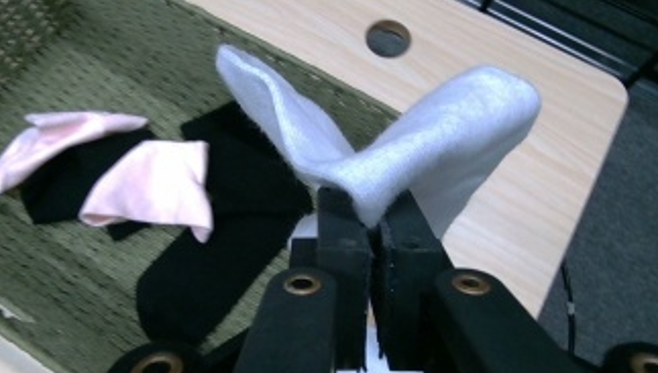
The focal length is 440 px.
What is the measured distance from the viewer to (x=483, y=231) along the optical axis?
0.415 metres

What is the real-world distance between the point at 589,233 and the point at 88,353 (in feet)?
3.640

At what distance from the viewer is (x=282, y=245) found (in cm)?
39.3

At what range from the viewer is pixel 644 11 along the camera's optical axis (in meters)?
1.299

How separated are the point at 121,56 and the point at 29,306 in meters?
0.259

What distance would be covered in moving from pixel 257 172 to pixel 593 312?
95.8cm

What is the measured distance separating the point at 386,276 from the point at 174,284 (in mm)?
337

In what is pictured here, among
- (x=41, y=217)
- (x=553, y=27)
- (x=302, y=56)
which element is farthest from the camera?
(x=553, y=27)

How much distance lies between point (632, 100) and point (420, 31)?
39.58 inches

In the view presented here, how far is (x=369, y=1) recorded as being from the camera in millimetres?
489

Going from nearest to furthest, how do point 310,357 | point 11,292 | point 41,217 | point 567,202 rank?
point 310,357 < point 11,292 < point 41,217 < point 567,202

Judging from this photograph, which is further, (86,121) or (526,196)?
(526,196)

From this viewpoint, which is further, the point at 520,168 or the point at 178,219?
the point at 520,168

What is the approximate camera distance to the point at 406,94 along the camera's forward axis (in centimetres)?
45.6

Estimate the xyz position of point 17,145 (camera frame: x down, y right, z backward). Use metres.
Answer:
(-0.038, -0.289, -0.403)

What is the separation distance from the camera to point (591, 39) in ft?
4.158

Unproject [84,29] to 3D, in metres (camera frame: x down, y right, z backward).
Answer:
(-0.166, -0.259, -0.462)

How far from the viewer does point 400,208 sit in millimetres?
95

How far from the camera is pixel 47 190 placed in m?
0.395

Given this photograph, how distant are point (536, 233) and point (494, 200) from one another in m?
0.048

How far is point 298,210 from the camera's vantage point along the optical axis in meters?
0.399

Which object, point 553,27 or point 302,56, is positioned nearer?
point 302,56

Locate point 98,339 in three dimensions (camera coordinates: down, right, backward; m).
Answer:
(0.127, -0.191, -0.362)
